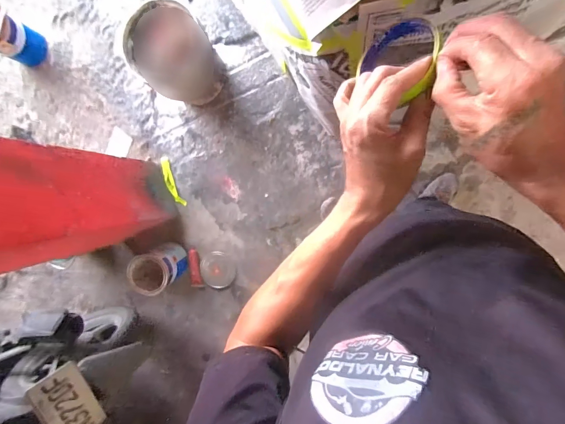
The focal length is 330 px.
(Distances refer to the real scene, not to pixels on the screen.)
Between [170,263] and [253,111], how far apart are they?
696mm

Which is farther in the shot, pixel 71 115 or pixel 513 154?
pixel 71 115

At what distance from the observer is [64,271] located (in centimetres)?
142.8

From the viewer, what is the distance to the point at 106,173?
1028 mm

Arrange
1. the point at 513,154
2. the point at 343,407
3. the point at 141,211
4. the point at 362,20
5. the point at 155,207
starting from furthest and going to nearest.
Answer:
the point at 155,207, the point at 141,211, the point at 362,20, the point at 513,154, the point at 343,407

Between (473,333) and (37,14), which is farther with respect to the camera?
(37,14)

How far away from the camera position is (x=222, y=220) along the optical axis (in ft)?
4.559

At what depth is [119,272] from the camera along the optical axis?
4.689 feet

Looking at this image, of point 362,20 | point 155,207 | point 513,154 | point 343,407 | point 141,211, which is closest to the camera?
point 343,407

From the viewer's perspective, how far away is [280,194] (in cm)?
133.9

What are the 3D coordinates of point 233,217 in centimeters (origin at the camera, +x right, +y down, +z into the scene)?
(-20.7, 2.1, 138.0)

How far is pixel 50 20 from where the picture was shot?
143.6 cm

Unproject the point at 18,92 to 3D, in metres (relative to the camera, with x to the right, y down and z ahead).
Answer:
(-1.178, -0.533, 1.456)

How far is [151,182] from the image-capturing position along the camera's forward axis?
51.11 inches

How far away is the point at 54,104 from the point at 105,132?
0.240 metres

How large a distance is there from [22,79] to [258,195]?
1151 millimetres

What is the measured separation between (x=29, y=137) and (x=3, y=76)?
294 millimetres

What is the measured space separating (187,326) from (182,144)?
0.827 metres

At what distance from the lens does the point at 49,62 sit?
1.426 m

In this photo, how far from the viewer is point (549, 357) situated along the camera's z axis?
203 millimetres

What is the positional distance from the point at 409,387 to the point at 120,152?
156.0 centimetres

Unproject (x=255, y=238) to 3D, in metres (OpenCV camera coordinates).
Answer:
(-0.116, 0.114, 1.380)

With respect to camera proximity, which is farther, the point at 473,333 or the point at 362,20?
the point at 362,20
